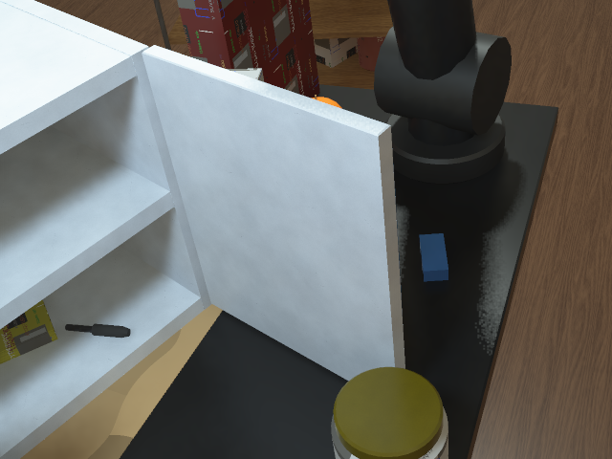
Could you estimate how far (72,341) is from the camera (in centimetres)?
78.8

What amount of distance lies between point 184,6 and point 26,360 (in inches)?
15.47

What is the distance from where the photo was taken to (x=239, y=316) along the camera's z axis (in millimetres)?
800

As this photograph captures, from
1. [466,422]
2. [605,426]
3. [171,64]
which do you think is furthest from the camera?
[605,426]

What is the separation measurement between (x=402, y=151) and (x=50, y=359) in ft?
1.437

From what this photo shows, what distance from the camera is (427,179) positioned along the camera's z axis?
92.8 centimetres

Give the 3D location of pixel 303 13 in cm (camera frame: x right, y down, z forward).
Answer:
(-0.3, -26.8, 101.8)

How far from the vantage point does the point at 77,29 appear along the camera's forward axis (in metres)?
0.684

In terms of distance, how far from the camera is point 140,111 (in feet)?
2.228

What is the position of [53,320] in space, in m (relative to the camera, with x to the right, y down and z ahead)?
(-0.251, 0.091, 0.813)

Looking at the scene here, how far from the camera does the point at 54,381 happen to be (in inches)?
29.67

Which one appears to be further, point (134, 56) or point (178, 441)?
point (178, 441)

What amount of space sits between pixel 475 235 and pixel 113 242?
0.379 metres

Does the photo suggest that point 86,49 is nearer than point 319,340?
Yes

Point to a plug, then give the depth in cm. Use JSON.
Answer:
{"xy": [100, 330], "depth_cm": 78.2}

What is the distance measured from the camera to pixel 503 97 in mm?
929

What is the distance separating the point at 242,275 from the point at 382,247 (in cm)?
20.1

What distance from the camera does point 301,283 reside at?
0.686 m
